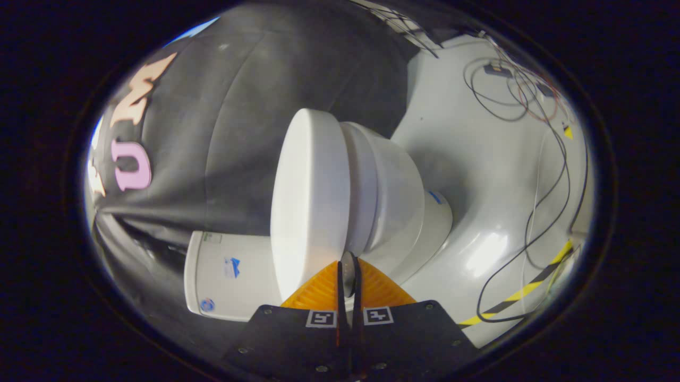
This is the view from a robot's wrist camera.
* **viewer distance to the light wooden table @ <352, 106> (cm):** not found
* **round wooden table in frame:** 0
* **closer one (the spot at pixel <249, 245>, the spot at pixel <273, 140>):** spot at pixel <249, 245>
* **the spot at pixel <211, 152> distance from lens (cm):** 48
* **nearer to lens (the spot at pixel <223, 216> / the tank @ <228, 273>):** tank @ <228, 273>
